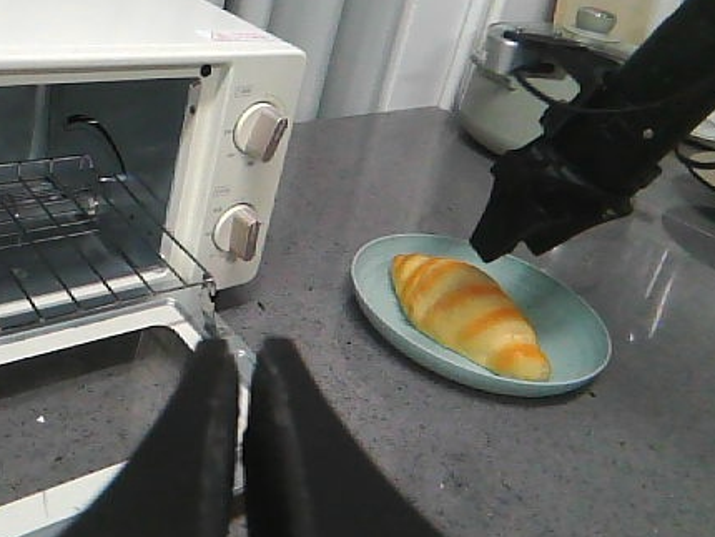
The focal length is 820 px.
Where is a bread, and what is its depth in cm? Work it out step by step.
Pixel: (456, 305)
Endpoints: (392, 268), (544, 353)
Span in pixels = √((544 − 392)² + (353 − 268)²) = 174 px
Actual span ≈ 13.1 cm
Depth = focal length × actual span / span in pixels = 820 × 13.1 / 174 = 61.7 cm
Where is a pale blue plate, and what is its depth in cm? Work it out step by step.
Pixel: (571, 331)
Endpoints: (353, 277), (608, 359)
Span in pixels = √((608 − 353)² + (359 − 277)²) = 268 px
Actual span ≈ 19.6 cm
Depth = focal length × actual span / span in pixels = 820 × 19.6 / 268 = 60.0 cm
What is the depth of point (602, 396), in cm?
59.6
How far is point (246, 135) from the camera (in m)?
0.513
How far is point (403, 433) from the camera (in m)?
0.521
